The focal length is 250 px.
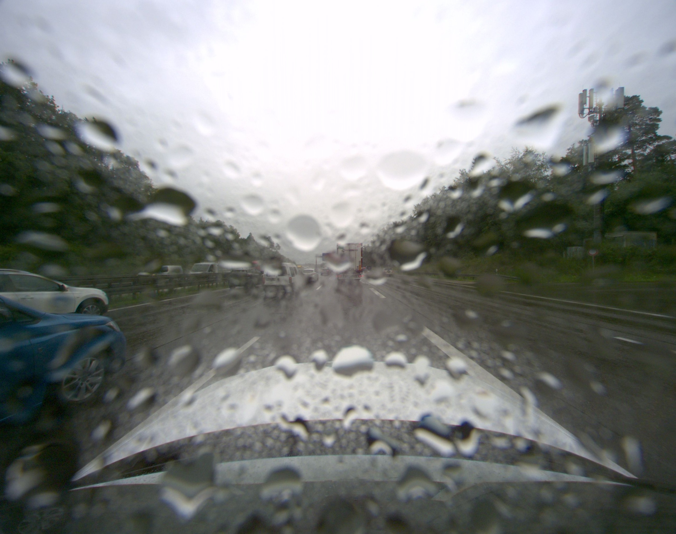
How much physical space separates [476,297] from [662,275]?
19.4 m

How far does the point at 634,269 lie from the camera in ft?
67.7

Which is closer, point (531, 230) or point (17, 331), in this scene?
point (17, 331)

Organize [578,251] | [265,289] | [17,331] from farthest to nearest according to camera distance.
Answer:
[578,251] > [265,289] > [17,331]

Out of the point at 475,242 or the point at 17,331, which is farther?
the point at 475,242

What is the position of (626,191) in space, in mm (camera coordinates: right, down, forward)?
(33863, -8673, 30176)

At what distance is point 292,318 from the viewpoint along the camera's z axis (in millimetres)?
14516

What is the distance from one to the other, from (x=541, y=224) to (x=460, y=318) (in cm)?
2461

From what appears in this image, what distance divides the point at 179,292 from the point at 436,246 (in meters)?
50.6

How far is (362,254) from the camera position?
25.5m

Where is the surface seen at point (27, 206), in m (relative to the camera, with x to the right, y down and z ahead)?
(-48.44, -8.94, 38.84)

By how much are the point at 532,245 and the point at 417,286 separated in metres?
15.4

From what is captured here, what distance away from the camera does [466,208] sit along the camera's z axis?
142 ft

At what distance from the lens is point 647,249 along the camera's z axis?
2137 cm

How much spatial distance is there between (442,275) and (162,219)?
71892 millimetres

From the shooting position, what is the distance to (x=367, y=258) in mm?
25465

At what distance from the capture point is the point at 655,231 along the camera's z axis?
1006 inches

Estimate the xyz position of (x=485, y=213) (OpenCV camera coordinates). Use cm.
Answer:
(2011, -726, 3555)

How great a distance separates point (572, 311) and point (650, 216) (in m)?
33.5

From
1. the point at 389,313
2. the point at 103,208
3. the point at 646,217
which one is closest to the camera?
the point at 389,313

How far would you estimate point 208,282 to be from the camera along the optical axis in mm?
19135

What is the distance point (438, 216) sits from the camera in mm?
55501

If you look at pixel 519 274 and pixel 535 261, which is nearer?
pixel 519 274
